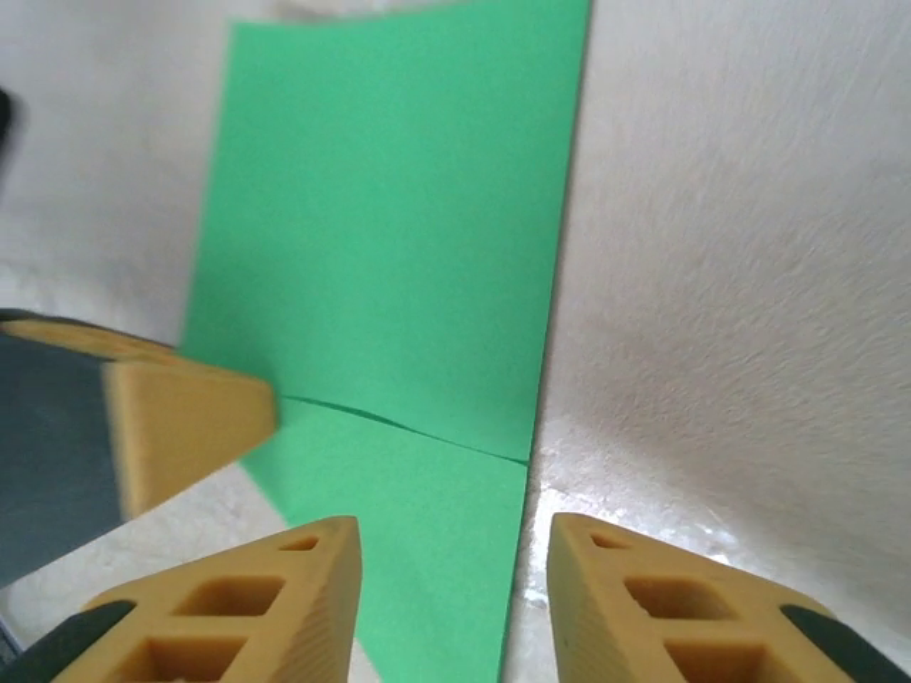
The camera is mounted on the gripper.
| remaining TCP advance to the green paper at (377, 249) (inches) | 2.9 |
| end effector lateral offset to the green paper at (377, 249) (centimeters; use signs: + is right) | -2.1 |
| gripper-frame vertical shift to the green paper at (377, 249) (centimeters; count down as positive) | -2.7 |
